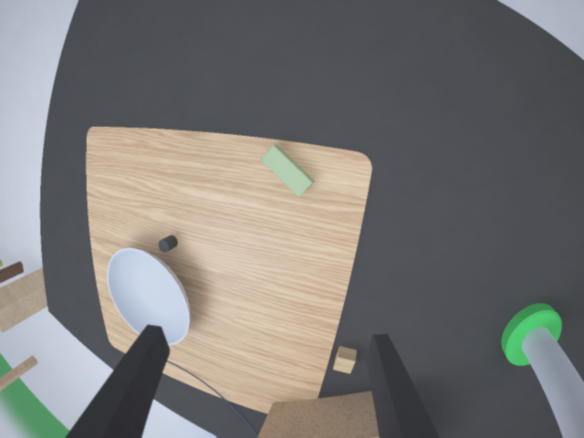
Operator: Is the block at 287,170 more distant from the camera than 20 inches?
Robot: nope
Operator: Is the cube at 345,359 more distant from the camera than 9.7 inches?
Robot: yep
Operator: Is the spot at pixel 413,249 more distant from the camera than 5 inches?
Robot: yep
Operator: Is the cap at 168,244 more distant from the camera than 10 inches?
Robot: yep
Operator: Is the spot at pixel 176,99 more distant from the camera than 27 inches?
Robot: nope
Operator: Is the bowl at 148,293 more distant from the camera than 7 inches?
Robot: yep
